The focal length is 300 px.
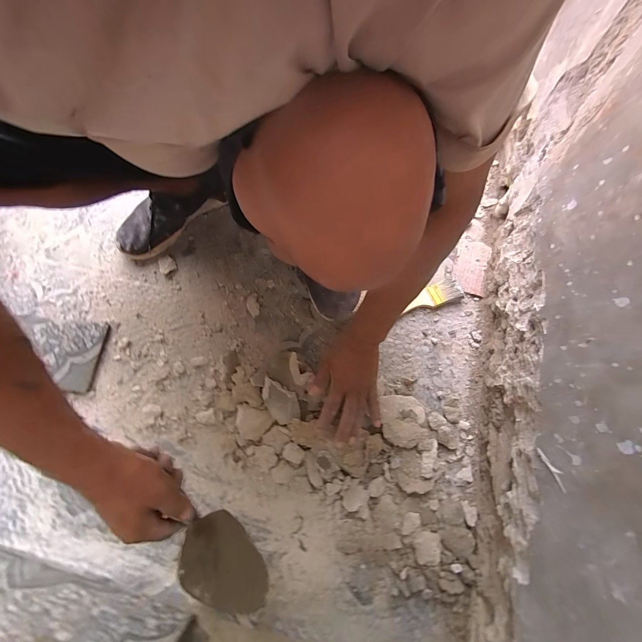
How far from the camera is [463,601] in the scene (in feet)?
1.445

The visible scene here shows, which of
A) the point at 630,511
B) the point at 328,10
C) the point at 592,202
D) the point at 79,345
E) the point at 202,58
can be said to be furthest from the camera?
the point at 79,345

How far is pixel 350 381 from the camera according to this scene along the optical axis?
0.487 m

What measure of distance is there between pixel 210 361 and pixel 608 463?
556mm

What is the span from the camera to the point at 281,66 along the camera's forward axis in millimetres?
165

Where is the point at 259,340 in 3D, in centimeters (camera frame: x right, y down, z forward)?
(-12.0, 3.9, 58.8)

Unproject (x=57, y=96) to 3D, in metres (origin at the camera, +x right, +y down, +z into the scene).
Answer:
(-0.171, -0.146, 0.193)

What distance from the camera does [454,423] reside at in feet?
1.713

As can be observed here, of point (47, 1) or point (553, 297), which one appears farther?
point (553, 297)

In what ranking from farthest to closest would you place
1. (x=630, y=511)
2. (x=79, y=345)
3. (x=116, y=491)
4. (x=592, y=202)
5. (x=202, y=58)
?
(x=79, y=345)
(x=592, y=202)
(x=116, y=491)
(x=630, y=511)
(x=202, y=58)

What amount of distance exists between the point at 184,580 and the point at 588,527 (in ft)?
1.451

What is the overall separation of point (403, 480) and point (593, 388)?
31.1 centimetres

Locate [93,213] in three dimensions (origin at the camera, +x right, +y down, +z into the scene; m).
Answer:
(-0.517, -0.244, 0.676)

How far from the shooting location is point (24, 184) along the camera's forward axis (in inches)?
13.98

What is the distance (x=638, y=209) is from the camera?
0.871 feet

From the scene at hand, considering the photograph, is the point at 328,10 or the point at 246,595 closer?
the point at 328,10

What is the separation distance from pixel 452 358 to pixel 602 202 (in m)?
0.322

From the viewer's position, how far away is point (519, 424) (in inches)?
15.61

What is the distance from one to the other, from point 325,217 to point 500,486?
45.8 centimetres

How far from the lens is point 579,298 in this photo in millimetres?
314

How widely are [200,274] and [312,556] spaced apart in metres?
0.555

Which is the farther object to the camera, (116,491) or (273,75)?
(116,491)

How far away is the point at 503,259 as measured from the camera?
52.7cm
